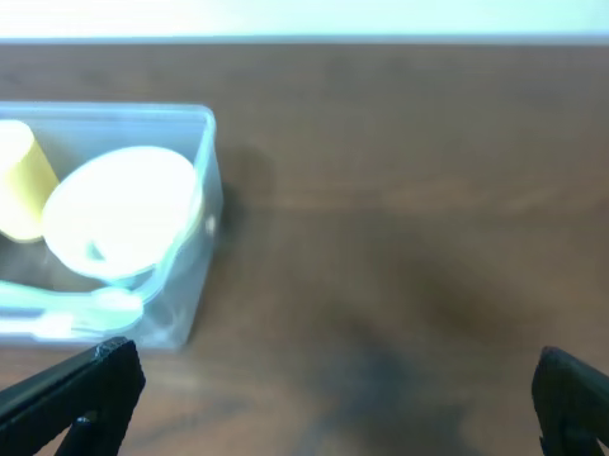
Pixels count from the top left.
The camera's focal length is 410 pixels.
The container at (83, 131) is on the left or the right of the end effector? Return JSON. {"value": "left"}
Forward gap along the approach axis between gripper tips and the container at (83, 131) in inches? Return JSON. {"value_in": 11.1}
